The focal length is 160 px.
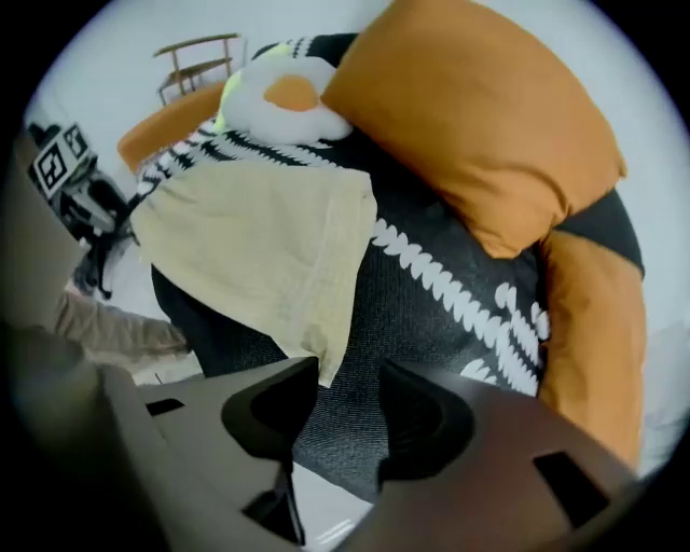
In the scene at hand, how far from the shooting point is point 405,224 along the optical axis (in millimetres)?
229

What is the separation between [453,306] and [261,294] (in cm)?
21.5

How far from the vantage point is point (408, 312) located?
17.3 cm

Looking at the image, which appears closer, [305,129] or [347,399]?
[347,399]

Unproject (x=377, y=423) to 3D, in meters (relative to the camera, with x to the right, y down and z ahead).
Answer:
(0.029, 0.143, 0.127)

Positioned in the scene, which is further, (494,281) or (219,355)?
(494,281)

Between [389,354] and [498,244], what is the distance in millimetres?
258

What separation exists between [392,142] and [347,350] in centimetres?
34.2

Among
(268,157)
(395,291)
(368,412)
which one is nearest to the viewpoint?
(368,412)

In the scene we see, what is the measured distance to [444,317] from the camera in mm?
174

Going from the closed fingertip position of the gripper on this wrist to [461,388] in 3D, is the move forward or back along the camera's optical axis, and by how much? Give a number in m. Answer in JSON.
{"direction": "back", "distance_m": 0.054}

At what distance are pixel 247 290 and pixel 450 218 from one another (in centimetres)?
31.9

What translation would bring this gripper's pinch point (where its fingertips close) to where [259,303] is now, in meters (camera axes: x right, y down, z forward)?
(-0.073, -0.029, 0.030)

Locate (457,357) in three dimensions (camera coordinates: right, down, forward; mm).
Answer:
(124, 91, 154)

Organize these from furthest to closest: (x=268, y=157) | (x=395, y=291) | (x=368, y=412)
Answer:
(x=268, y=157)
(x=395, y=291)
(x=368, y=412)

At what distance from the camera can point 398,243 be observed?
0.697 ft

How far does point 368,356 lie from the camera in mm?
152

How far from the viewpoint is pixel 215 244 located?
0.148 metres

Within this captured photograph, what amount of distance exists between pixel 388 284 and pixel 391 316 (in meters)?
0.038

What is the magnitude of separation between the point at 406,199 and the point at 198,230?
308mm

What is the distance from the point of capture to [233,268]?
14.3 cm

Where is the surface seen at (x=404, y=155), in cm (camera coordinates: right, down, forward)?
(10.3, -22.1, 24.8)

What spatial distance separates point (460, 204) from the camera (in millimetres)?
226

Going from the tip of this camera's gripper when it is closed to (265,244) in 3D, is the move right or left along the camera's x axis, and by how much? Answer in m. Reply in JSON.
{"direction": "left", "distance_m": 0.075}

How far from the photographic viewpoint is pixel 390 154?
0.279 meters

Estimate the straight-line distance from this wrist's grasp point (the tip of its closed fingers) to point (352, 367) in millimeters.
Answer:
55

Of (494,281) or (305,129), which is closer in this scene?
(494,281)
